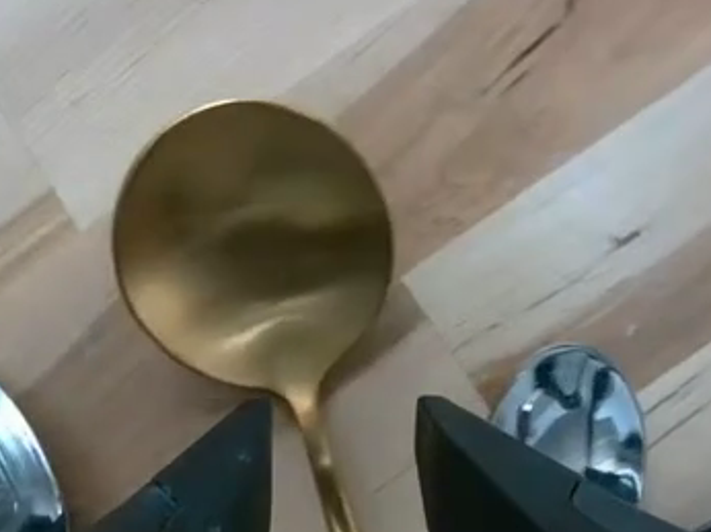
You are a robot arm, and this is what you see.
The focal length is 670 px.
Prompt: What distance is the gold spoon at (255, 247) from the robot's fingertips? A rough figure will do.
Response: 4 cm

